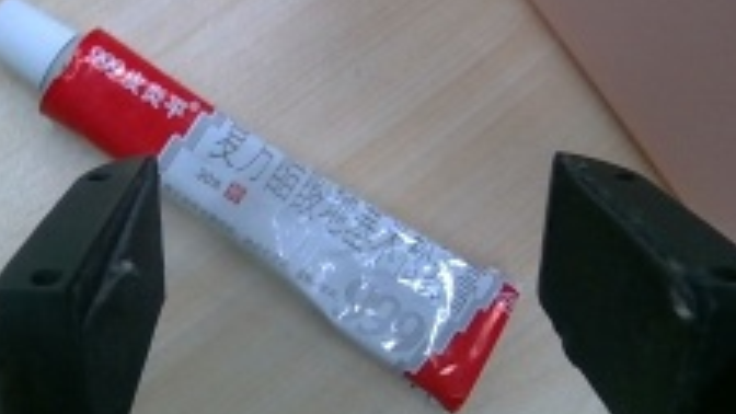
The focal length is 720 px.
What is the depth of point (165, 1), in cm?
16.6
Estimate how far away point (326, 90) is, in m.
0.170
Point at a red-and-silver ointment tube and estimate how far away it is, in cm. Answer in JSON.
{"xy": [418, 303], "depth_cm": 15.5}
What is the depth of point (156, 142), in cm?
14.4
